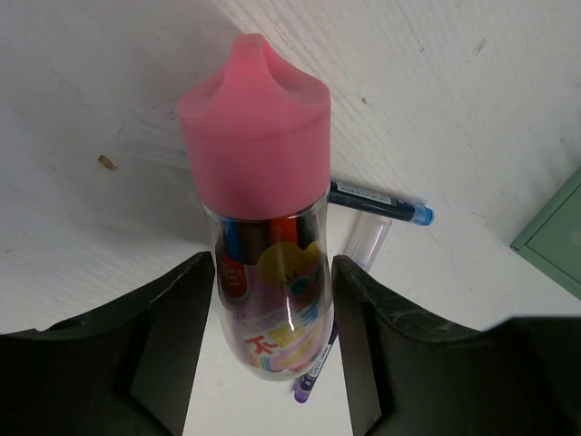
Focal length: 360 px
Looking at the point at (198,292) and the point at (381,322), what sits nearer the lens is the point at (381,322).
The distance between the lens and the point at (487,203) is 190 mm.
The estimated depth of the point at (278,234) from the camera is 110 mm.
